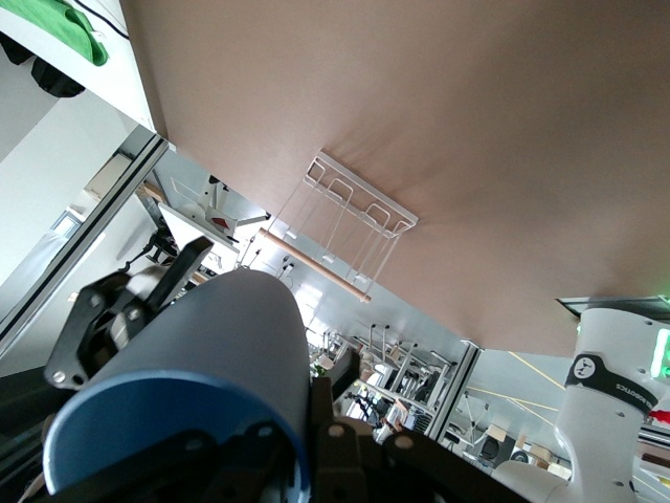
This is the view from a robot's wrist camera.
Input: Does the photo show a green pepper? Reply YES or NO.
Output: NO
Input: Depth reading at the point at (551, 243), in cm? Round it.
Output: 63
